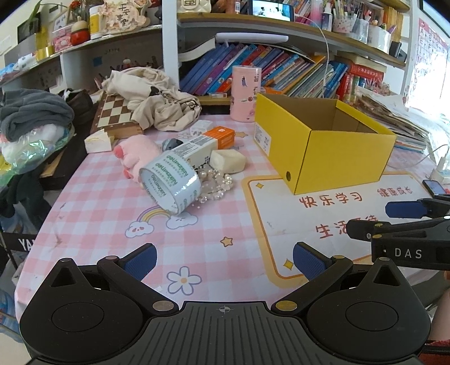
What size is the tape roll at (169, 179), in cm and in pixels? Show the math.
Actual span ≈ 7.4 cm
Opposite edges: (153, 159), (189, 204)
Span in the image = √((189 − 153)² + (204 − 159)²) = 58 px
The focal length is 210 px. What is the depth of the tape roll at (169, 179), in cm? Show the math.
Depth = focal length × actual span ÷ span in the image = 210 × 7.4 ÷ 58 = 26.8 cm
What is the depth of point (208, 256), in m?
0.247
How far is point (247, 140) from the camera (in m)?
0.483
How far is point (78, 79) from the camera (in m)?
0.580
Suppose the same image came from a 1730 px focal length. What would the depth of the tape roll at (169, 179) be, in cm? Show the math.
Depth = focal length × actual span ÷ span in the image = 1730 × 7.4 ÷ 58 = 220.7 cm
